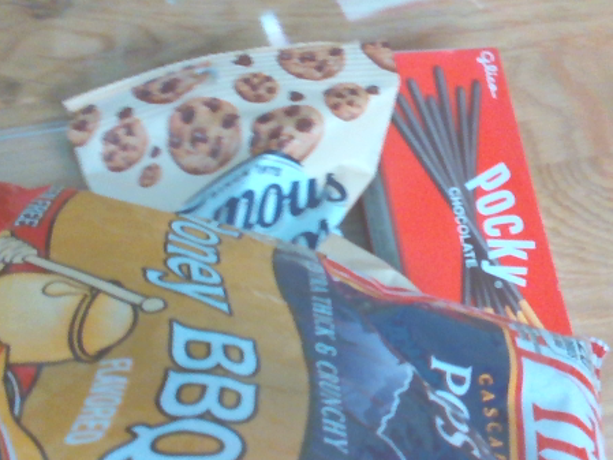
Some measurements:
camera depth of the cookie packet at (x=210, y=113) ... 31 cm
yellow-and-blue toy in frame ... No
distance camera to point (x=336, y=75) ... 32 cm
